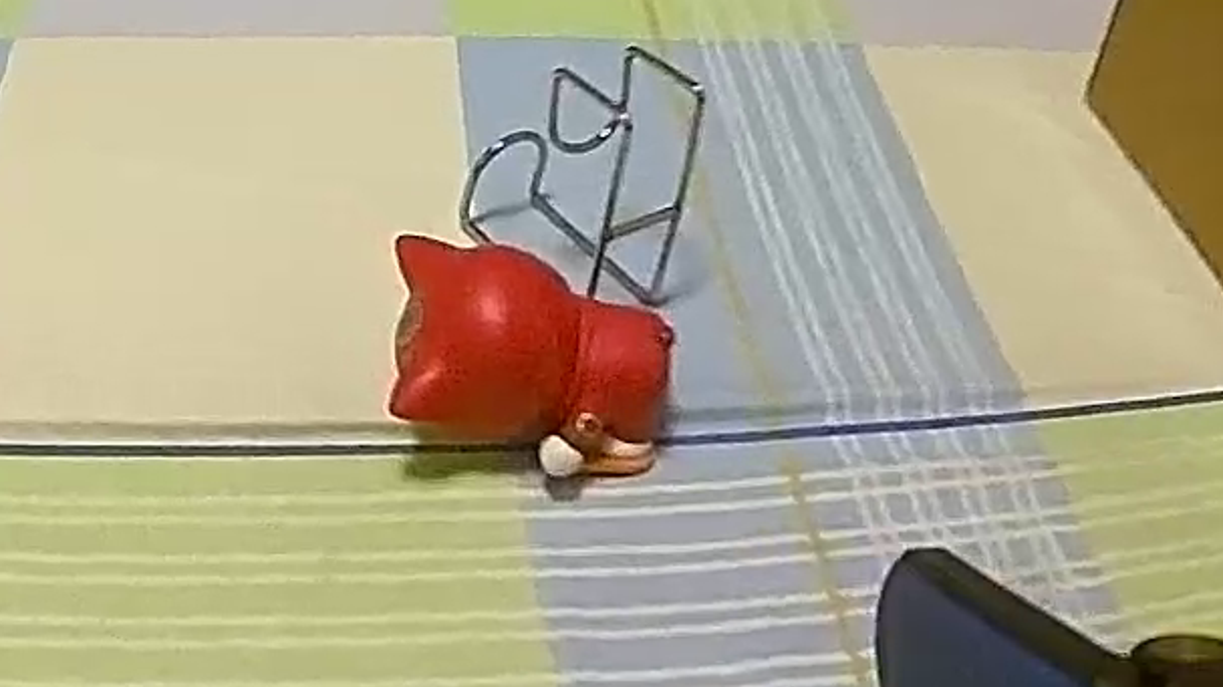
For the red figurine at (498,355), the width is 42 mm.
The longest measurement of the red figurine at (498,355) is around 66 mm.
